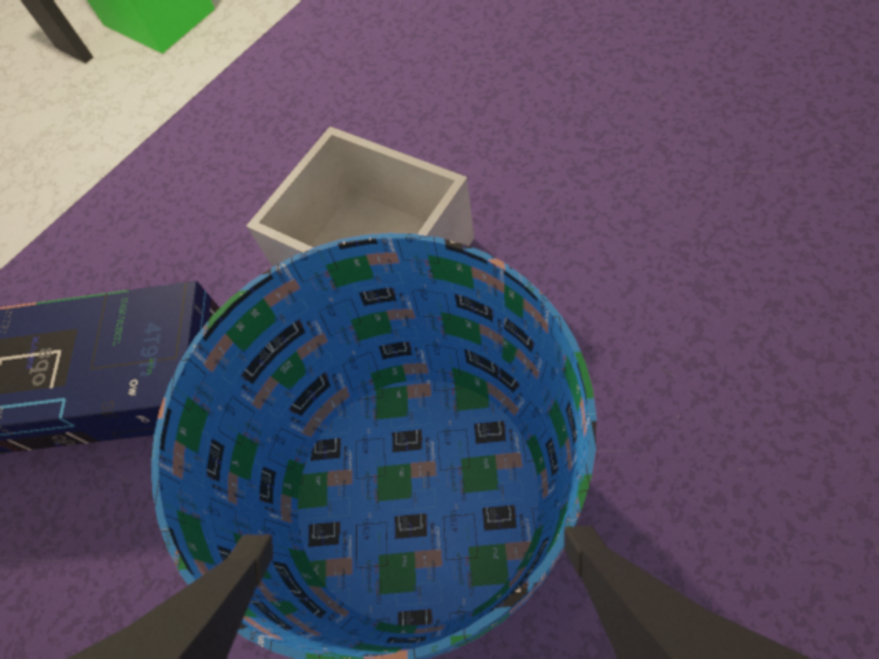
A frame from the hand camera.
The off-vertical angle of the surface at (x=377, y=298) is 4 deg.
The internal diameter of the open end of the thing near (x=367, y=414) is 20.2 cm.
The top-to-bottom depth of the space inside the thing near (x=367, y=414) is 14.7 cm.
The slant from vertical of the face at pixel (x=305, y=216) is 0 deg.
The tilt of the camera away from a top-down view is 29 deg.
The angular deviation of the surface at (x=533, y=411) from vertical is 13 deg.
